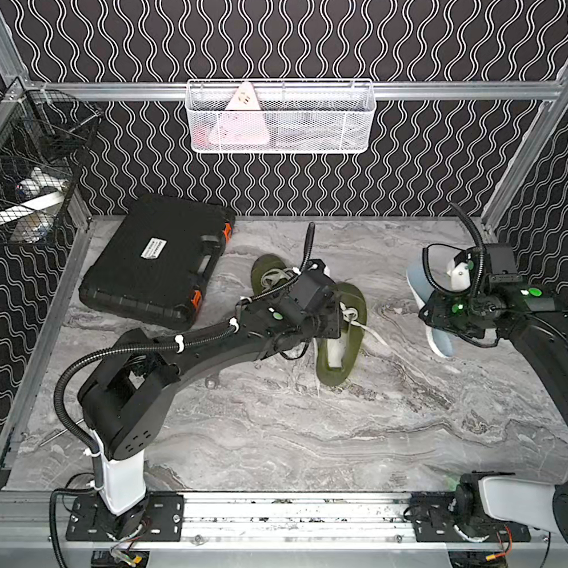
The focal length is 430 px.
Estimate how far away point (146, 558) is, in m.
0.722
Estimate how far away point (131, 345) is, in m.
0.497
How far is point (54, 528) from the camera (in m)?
0.715
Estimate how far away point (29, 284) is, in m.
1.009
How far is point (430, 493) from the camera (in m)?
0.793
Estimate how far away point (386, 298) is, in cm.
106.0
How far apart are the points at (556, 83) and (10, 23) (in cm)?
116.7
